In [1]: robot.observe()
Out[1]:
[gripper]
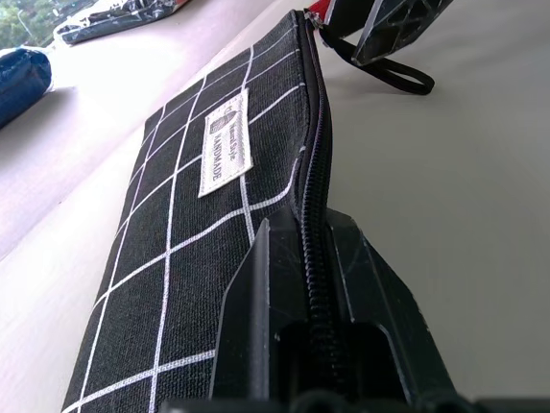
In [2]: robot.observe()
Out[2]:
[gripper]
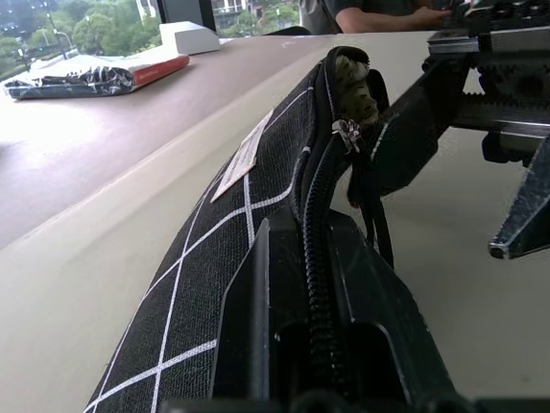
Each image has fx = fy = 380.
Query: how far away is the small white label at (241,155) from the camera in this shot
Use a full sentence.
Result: The distance from the camera to the small white label at (241,155) is 5.5 inches.
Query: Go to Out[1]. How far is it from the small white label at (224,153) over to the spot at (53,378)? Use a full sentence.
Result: Measured point to point, the small white label at (224,153) and the spot at (53,378) are 4.1 inches apart.
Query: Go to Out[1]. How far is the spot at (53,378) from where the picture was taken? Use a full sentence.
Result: Looking through the camera, the spot at (53,378) is about 5.4 inches away.
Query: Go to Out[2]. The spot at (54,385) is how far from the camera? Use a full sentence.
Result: The spot at (54,385) is at a depth of 5.7 inches.
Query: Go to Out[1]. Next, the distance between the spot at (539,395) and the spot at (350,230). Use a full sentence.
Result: The estimated distance from the spot at (350,230) to the spot at (539,395) is 2.4 inches.
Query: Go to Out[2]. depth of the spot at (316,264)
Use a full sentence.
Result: The spot at (316,264) appears at a camera distance of 2.8 inches.
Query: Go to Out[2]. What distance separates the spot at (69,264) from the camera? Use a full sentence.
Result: In camera coordinates, the spot at (69,264) has a depth of 8.0 inches.
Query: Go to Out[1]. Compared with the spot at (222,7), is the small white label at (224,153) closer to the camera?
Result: yes
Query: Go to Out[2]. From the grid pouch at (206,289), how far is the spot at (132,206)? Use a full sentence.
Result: The estimated distance from the spot at (132,206) to the grid pouch at (206,289) is 6.3 inches.
